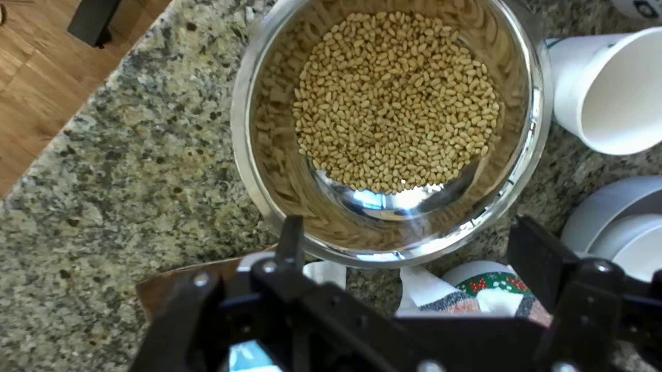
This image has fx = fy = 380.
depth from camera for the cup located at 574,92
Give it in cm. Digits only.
26.7

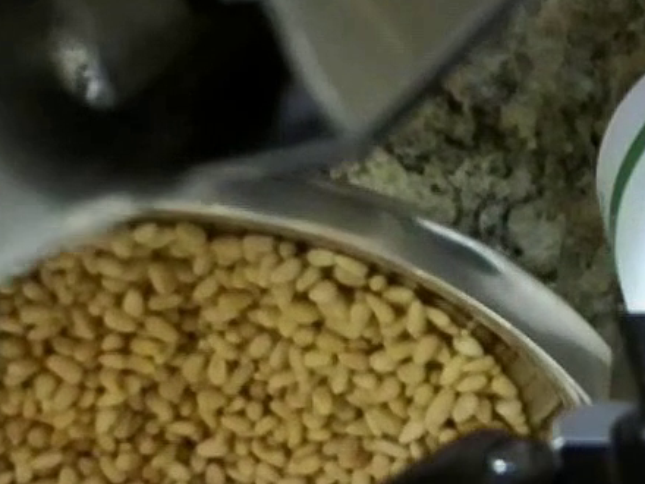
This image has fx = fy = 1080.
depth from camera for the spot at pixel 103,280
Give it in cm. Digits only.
25.6

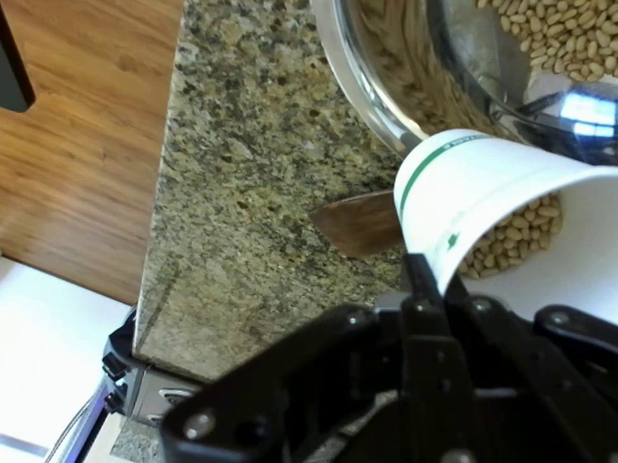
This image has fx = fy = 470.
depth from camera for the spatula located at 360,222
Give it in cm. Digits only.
40.8

